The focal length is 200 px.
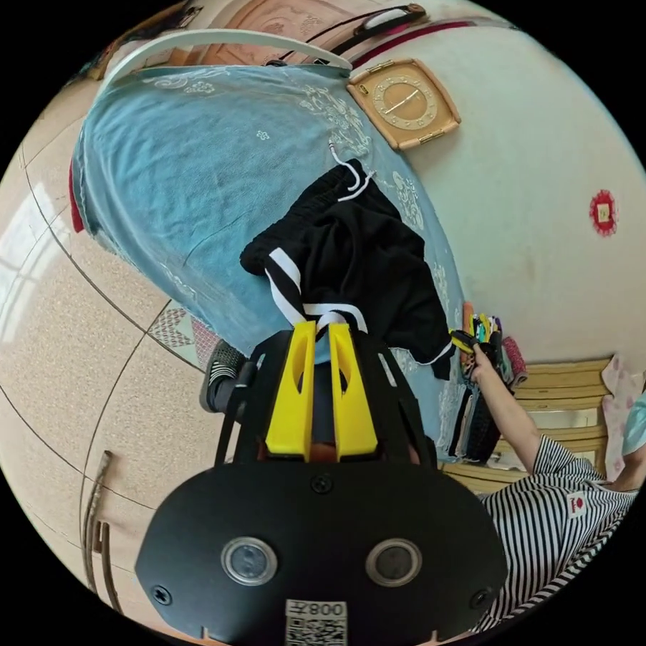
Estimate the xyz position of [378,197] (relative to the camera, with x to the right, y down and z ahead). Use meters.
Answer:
(0.127, -0.289, 0.405)

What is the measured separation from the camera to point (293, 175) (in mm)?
305

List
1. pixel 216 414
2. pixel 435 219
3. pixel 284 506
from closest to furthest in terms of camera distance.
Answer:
1. pixel 284 506
2. pixel 216 414
3. pixel 435 219

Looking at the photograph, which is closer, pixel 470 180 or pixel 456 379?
pixel 470 180

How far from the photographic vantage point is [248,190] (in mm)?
244

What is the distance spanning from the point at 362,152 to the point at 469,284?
127.0 cm

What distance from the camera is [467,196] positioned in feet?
2.741

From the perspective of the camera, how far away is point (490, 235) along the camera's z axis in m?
0.923

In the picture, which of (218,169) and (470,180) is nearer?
(218,169)

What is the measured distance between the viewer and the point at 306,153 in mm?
335

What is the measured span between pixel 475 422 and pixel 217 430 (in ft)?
4.459

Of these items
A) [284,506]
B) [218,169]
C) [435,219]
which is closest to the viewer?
[284,506]

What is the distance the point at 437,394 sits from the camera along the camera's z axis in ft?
2.577

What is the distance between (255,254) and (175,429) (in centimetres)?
82.3

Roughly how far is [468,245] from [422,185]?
0.491 m

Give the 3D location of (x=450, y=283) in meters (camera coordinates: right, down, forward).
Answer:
(0.762, -0.239, 1.057)

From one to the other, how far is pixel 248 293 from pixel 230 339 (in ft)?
0.749

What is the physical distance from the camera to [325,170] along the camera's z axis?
0.369 m

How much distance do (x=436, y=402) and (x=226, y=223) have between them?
37.92 inches

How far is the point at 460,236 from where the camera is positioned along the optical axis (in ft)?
3.444

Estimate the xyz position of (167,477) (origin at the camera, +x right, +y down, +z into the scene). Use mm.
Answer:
(-667, 650, 541)

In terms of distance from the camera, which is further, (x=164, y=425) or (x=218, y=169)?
(x=164, y=425)

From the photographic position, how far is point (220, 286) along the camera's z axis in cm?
25.7
